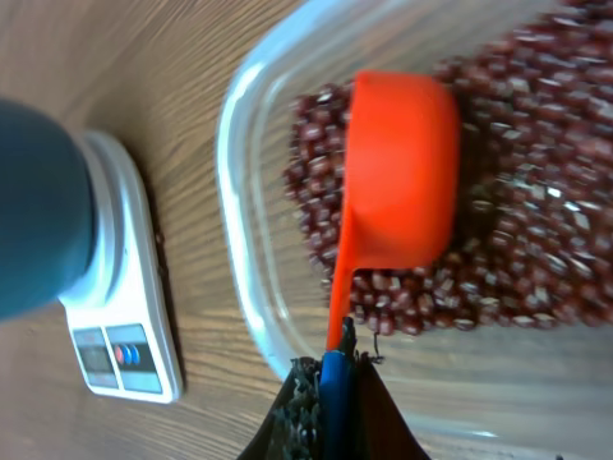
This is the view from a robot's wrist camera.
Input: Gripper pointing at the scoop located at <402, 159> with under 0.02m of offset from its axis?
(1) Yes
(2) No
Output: 2
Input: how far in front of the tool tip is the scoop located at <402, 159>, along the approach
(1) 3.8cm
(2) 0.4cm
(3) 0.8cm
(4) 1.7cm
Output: 1
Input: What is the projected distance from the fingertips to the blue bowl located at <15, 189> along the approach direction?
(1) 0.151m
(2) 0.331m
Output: 1
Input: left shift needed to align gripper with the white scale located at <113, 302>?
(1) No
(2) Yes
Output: 2
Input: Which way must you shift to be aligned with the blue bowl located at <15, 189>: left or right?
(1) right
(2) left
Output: 2
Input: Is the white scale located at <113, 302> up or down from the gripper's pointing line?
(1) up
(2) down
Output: 2
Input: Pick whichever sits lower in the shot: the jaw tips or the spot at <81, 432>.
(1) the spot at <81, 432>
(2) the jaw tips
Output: 1
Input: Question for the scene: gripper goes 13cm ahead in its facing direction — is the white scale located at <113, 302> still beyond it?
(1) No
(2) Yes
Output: 2
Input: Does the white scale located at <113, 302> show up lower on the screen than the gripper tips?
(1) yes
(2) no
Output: 2
